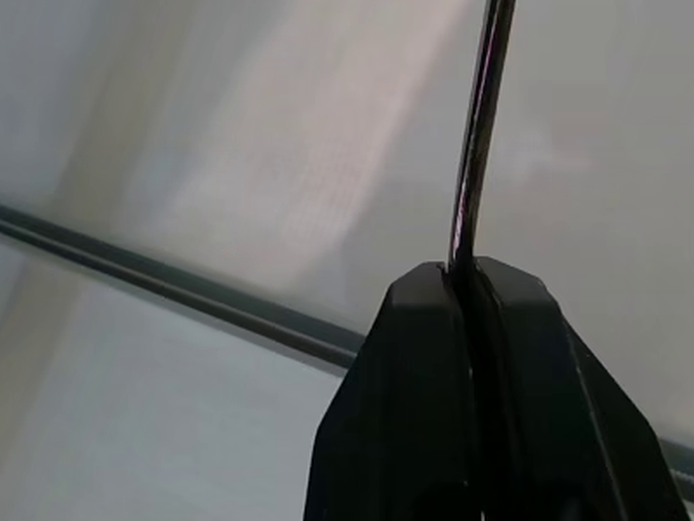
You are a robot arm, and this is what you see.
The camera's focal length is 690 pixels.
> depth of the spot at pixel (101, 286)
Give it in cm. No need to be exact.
81 centimetres
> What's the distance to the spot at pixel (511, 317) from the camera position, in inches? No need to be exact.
3 inches
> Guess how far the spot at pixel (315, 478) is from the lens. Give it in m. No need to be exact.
0.07 metres
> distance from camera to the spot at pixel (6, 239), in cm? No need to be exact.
85 centimetres
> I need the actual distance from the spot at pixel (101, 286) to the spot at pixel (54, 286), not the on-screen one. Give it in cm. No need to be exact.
7 centimetres
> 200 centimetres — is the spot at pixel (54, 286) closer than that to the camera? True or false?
True
